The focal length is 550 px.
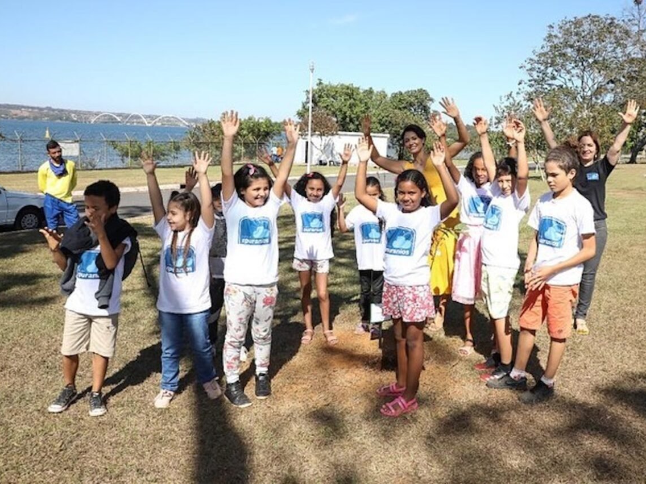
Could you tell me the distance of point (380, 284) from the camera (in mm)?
5294

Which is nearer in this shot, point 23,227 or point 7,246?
point 7,246

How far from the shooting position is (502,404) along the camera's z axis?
162 inches

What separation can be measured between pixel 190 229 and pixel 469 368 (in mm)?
2671

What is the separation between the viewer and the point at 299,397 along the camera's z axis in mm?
4204

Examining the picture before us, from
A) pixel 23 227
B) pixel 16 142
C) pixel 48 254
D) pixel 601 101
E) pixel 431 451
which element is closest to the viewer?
pixel 431 451

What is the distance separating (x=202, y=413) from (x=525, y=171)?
301cm

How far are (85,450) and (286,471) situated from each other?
1.28 meters

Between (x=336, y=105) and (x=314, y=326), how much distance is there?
46.8m

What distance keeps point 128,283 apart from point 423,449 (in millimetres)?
4998

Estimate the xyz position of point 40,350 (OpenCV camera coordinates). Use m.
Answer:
(-2.54, 0.97, 5.03)

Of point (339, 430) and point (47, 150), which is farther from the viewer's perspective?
point (47, 150)

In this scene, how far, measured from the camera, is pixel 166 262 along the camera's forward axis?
3880 mm

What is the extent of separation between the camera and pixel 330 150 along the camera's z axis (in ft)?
129

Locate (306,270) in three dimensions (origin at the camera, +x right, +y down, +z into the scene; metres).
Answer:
(-0.16, 0.27, 5.29)

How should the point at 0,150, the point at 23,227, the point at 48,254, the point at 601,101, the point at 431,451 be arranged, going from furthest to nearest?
the point at 0,150
the point at 601,101
the point at 23,227
the point at 48,254
the point at 431,451

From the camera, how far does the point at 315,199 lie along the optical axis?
5.21m

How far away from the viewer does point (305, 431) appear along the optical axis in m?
3.71

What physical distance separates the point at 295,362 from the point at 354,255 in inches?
172

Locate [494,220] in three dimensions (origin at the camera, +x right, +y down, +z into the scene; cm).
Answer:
(141, -18, 452)

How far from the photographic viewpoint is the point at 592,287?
585 centimetres

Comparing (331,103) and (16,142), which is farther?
(331,103)

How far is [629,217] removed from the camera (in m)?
14.7
